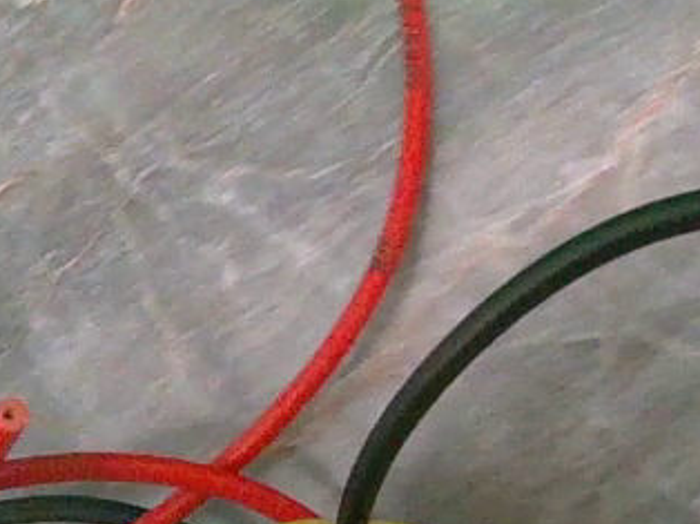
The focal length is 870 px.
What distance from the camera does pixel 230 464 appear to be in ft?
0.375

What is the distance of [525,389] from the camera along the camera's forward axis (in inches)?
4.22

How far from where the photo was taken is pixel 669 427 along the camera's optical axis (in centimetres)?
10.3

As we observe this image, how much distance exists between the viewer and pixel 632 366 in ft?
0.342

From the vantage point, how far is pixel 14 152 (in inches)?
5.07

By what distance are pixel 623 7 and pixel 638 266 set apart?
33 millimetres

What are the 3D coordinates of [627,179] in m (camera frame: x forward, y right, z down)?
(0.106, 0.034, -0.010)

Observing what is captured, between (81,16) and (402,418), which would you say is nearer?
(402,418)

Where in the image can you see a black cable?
[618,233]

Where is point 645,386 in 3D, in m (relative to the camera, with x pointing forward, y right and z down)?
(0.104, 0.035, 0.015)

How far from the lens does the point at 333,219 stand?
0.115m

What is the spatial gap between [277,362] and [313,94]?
3.6 centimetres

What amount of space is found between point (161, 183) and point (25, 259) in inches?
0.94

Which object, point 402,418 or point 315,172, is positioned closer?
point 402,418

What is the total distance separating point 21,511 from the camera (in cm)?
11.9

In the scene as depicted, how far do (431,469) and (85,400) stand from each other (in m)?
0.049

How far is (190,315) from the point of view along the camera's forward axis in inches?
4.70
